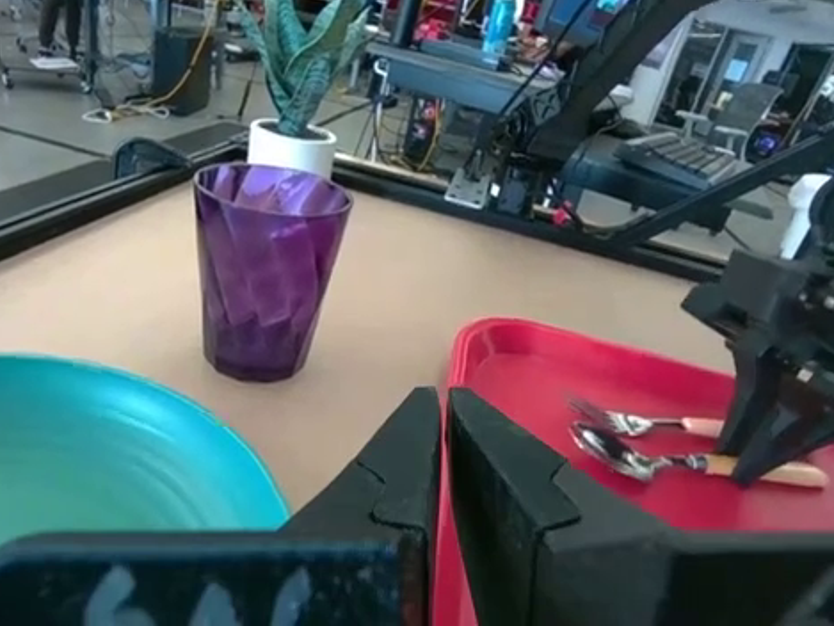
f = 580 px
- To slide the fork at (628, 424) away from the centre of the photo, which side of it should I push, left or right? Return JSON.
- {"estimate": "left"}
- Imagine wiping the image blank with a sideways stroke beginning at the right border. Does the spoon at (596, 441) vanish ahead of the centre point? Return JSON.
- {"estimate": "yes"}
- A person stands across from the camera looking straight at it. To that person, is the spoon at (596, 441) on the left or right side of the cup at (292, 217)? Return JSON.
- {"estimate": "left"}
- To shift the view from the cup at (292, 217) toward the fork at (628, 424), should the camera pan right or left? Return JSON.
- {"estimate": "right"}
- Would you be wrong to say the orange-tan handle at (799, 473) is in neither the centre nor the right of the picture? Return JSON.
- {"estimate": "yes"}
